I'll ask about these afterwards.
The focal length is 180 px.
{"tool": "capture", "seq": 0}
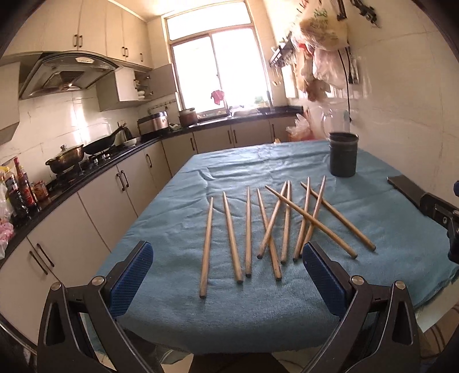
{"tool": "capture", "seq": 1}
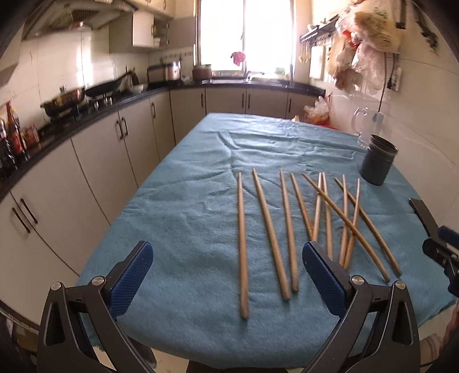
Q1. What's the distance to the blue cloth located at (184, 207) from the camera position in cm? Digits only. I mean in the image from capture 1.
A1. 24.7

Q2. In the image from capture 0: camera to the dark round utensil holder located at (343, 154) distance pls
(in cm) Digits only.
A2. 34.4

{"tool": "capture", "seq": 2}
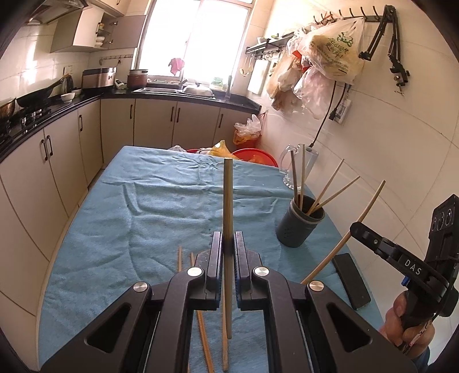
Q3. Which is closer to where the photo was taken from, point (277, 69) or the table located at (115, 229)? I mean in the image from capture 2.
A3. table located at (115, 229)

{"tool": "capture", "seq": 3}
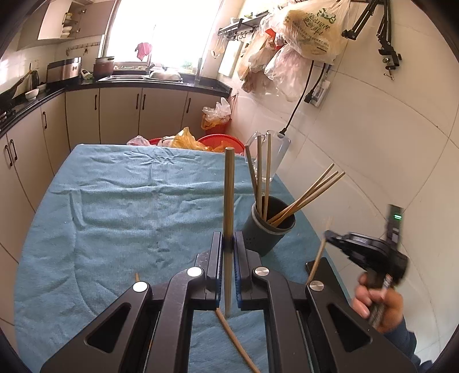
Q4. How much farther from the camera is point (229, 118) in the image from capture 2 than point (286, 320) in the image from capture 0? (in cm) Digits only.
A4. 130.9

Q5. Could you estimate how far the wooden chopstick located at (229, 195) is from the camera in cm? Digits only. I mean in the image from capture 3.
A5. 11.7

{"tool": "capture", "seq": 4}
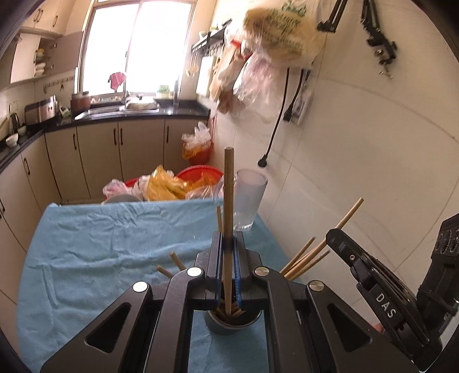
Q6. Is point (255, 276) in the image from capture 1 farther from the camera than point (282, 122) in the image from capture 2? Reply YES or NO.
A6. NO

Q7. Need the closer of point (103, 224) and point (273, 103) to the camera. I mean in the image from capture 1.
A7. point (103, 224)

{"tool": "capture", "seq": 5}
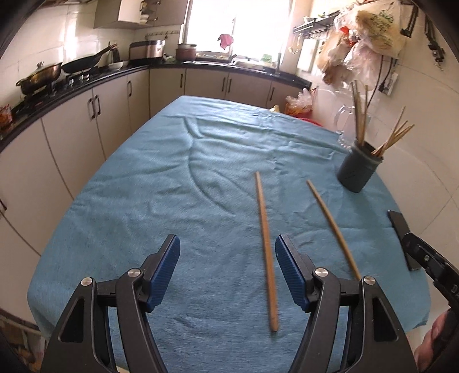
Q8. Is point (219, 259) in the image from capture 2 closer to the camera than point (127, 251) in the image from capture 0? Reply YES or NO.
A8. YES

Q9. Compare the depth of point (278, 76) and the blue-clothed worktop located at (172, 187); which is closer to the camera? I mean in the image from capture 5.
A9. blue-clothed worktop located at (172, 187)

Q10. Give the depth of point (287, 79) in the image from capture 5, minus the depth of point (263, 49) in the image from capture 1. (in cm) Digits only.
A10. -29.3

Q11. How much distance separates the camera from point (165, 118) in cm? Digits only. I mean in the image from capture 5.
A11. 40.6

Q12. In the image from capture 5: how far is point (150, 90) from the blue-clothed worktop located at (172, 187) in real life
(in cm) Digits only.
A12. 158.5

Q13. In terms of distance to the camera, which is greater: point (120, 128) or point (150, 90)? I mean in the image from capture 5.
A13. point (150, 90)

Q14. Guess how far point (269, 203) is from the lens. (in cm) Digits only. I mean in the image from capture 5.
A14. 25.2

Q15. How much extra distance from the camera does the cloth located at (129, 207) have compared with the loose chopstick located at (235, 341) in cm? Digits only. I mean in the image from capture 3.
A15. 13.6

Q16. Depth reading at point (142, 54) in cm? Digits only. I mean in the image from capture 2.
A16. 136.0

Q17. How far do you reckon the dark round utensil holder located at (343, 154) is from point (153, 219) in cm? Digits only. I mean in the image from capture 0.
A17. 45.1

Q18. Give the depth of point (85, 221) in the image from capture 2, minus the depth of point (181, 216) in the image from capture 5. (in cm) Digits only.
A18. 6.6

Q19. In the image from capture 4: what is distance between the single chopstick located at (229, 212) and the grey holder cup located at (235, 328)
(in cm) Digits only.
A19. 19.0

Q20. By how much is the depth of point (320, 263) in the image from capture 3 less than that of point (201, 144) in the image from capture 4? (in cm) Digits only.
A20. 79.9

